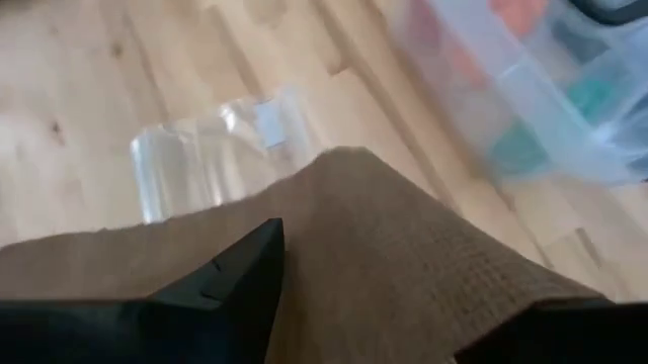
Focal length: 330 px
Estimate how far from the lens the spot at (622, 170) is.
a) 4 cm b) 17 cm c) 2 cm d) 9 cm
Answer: b) 17 cm
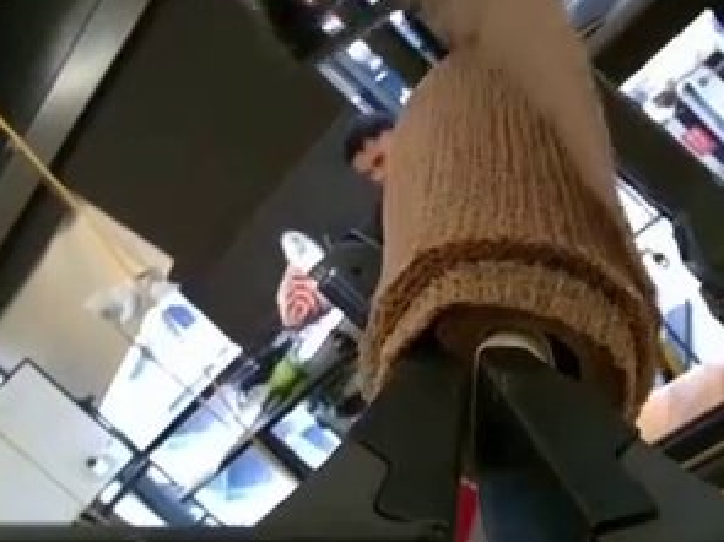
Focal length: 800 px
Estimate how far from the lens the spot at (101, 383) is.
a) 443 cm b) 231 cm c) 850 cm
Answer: a) 443 cm
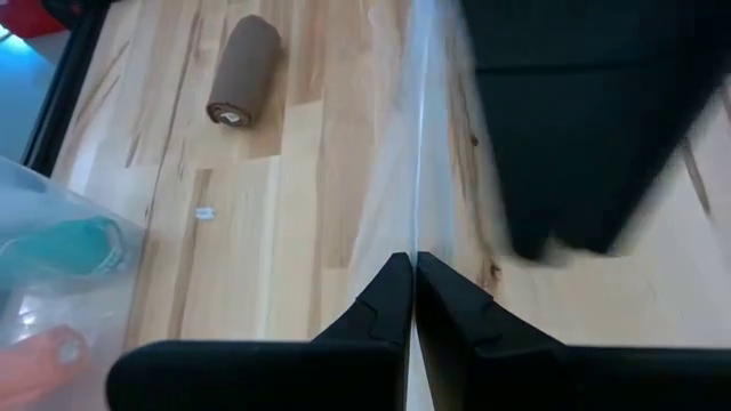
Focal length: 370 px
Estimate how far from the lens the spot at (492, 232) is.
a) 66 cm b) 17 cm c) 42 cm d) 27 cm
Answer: d) 27 cm
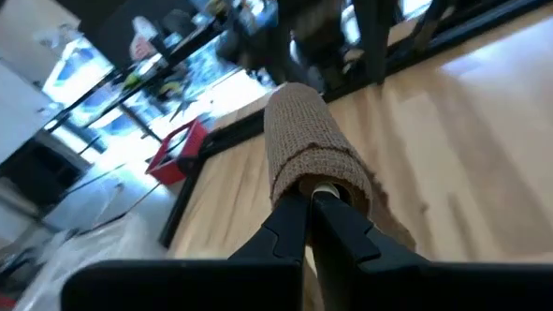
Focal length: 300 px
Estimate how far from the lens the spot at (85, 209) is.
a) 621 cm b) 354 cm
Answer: b) 354 cm
